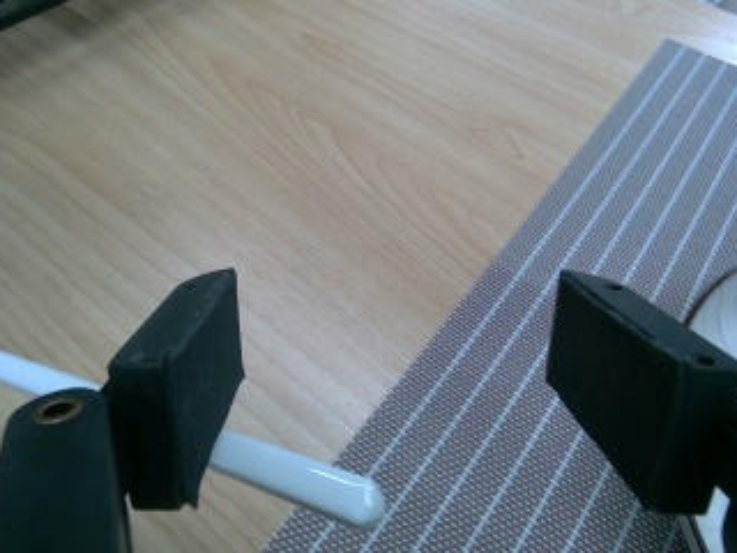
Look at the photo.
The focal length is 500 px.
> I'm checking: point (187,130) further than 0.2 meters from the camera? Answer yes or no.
yes
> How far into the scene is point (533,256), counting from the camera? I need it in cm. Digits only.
22.5
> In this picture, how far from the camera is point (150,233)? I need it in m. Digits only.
0.221
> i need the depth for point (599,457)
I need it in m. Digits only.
0.180
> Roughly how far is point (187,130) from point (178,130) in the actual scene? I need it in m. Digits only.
0.005
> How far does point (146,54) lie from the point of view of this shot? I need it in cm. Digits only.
28.9
